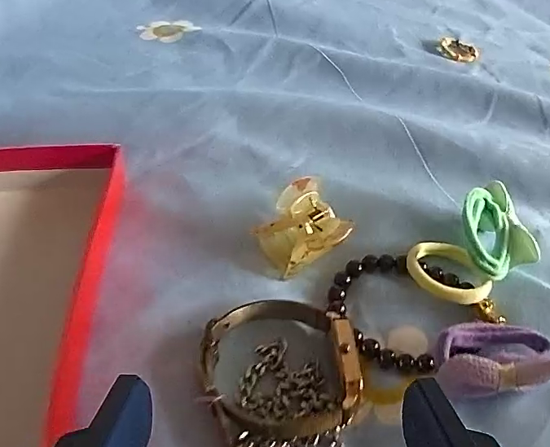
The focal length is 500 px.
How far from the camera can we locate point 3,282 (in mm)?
212

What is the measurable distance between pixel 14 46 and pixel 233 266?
0.289 meters

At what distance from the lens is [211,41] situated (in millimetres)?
348

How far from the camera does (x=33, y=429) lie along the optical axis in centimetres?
16.1

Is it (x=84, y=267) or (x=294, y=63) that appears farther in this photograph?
(x=294, y=63)

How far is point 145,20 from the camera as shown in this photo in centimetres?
37.9

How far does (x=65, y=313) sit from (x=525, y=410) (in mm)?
191

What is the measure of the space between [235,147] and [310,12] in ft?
0.604

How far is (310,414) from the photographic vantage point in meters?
0.168

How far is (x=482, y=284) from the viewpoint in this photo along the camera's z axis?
0.648 ft

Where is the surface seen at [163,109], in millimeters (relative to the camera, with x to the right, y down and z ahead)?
(-63, -65, 276)

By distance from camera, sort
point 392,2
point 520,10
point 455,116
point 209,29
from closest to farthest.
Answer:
point 455,116, point 209,29, point 392,2, point 520,10

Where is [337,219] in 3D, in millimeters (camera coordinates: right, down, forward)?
(27, -2, 216)

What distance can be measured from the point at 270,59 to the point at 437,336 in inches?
8.56

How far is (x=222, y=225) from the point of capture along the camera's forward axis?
0.237 m

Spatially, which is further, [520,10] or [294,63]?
[520,10]

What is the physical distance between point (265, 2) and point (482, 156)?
0.763 ft

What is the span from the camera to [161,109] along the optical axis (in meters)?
0.276

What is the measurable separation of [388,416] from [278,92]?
19.6 cm

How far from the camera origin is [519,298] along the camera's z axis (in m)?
0.201

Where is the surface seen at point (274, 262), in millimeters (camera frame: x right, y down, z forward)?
(0, 17, 221)

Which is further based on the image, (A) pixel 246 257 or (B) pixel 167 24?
(B) pixel 167 24

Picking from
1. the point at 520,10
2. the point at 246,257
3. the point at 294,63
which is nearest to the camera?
the point at 246,257
